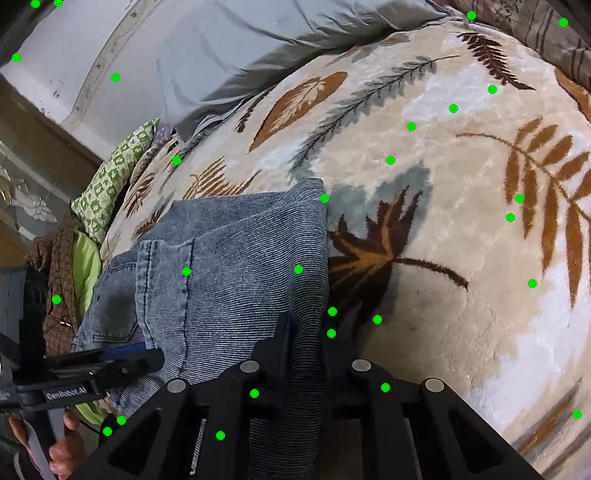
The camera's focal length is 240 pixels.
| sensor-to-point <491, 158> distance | 11cm |
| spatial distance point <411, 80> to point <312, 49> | 24cm |
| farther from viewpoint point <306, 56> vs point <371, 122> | Point <306, 56> |
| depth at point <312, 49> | 33cm |
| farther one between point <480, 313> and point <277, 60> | Point <277, 60> |
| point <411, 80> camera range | 19cm |
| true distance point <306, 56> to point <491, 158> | 39cm |
